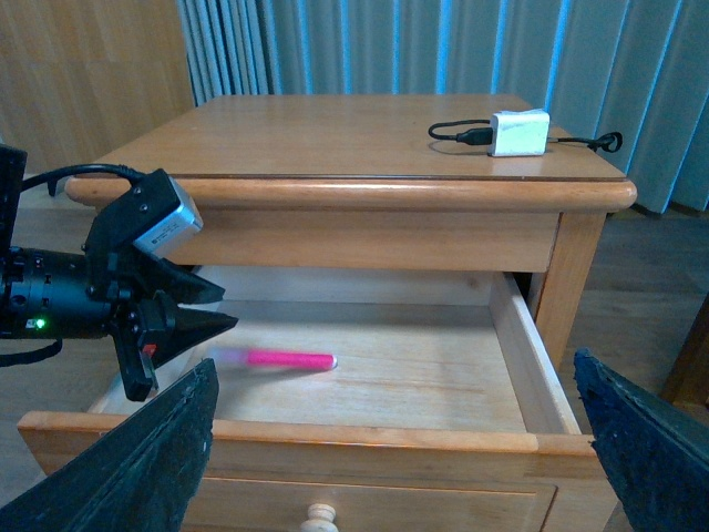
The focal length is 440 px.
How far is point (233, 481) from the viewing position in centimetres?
27.9

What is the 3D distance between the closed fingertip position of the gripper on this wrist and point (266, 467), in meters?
0.203

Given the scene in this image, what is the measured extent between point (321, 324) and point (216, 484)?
0.807 ft

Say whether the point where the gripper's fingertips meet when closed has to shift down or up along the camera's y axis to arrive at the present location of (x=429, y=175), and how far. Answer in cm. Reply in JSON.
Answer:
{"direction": "up", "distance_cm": 10.1}

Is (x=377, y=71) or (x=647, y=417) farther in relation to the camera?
(x=377, y=71)

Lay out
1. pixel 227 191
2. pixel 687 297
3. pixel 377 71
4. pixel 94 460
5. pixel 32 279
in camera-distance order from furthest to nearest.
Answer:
pixel 377 71
pixel 687 297
pixel 227 191
pixel 32 279
pixel 94 460

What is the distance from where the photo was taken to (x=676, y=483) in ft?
0.242

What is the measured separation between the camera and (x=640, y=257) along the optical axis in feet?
3.930

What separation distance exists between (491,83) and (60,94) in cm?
138.9

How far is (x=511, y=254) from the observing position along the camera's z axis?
0.392 meters

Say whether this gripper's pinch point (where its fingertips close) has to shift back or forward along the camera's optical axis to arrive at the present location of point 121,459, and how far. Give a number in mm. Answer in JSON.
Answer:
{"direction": "back", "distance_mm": 33}

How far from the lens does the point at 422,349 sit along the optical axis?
471mm

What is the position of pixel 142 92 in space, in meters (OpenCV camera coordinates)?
(-0.681, -0.573, 1.400)

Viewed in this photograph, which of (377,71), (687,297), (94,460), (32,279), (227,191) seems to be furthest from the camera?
(377,71)

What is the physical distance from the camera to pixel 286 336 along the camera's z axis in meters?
0.494

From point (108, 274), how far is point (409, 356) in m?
0.296

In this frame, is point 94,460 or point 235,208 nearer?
point 94,460

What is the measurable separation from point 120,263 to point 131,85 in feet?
4.526

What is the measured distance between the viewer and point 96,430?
0.265m

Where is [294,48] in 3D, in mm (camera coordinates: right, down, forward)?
(-180, -657, 1290)

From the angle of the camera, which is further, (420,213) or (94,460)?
(420,213)

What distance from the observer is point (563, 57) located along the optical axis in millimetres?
1233

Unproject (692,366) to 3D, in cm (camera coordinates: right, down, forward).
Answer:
(52.9, 14.9, 68.4)

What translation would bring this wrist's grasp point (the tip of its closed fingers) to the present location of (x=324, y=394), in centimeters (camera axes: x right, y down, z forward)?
(-3.8, 9.5, 32.3)

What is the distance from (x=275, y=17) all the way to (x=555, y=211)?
3.890 feet

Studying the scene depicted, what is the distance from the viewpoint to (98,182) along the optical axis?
37.5 cm

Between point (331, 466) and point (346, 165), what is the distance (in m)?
0.243
